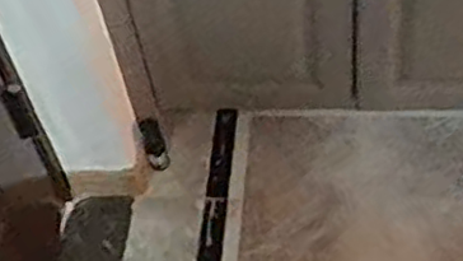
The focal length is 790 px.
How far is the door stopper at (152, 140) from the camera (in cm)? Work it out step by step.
Edges: (148, 117), (160, 171)
Physical span ~ 11.8 cm
Span in pixels = sqrt((160 - 148)**2 + (171 - 117)**2) = 55 px
Depth = focal length * physical span / span in pixels = 790 * 11.8 / 55 = 169.5 cm
